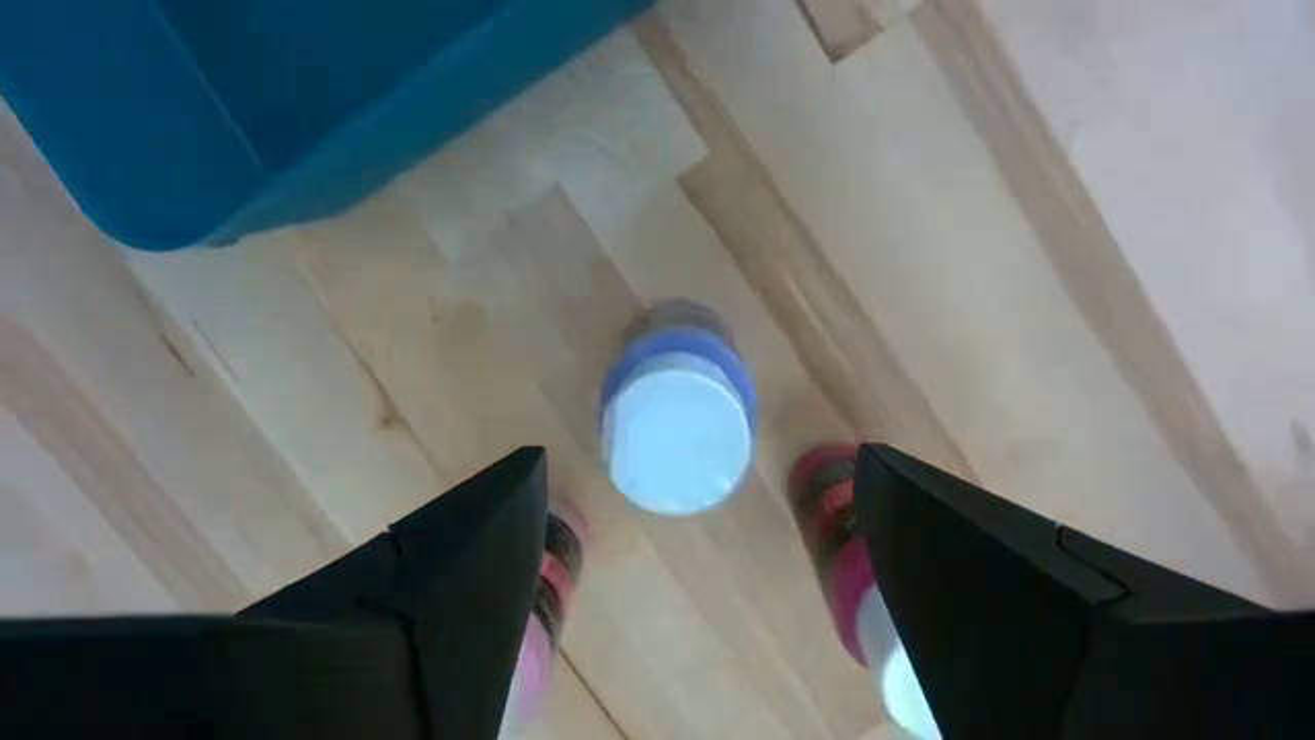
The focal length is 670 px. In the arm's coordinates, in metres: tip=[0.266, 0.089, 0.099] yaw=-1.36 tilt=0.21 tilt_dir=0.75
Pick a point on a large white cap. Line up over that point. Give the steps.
Large white cap: at (679, 438)
Going straight down, the gripper lands at: (718, 460)
Gap right in the picture ≈ -0.007 m
Gap up in the picture ≈ 0.004 m
Picture right, in the arm's axes = (cos(yaw), sin(yaw)) = (cos(-1.36), sin(-1.36)) = (0.209, -0.978)
Picture up, in the arm's axes = (-sin(yaw), cos(yaw)) = (0.978, 0.209)
Move = gap right × picture right + gap up × picture up = -0.007 × (0.209, -0.978) + 0.004 × (0.978, 0.209) = (0.002, 0.008) m
Goal = tip + move = (0.266, 0.089) + (0.002, 0.008) = (0.268, 0.097) m
Distance to move = √(0.002² + 0.008²) = 0.008 m
Lined up before the move (within 0.02 m)? 0.008 < 0.02, so yes
